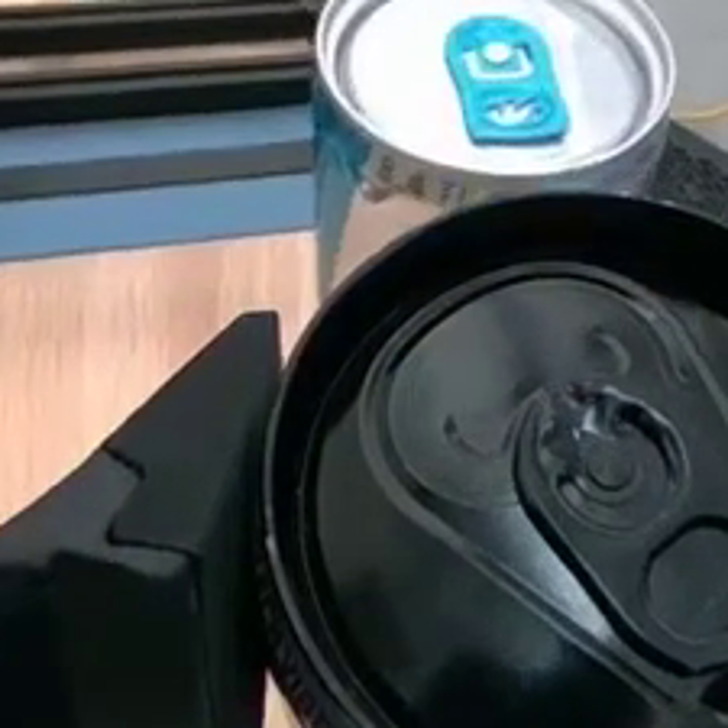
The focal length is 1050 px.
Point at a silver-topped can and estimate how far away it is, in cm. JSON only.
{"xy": [493, 50], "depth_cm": 14.9}
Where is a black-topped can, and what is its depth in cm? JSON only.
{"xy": [606, 516], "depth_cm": 8.0}
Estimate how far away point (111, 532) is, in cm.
6.4
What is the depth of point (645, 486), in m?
0.082
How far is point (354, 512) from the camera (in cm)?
8.1
